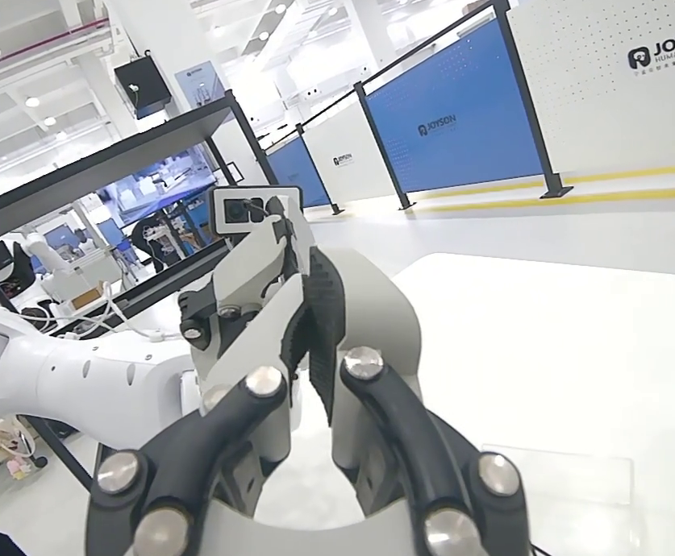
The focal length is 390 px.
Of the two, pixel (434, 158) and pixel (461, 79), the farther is pixel (434, 158).
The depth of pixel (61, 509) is one hundred forty-seven centimetres.
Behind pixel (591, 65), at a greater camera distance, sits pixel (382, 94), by seventy-nine centimetres.
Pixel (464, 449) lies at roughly eight centimetres from the camera.
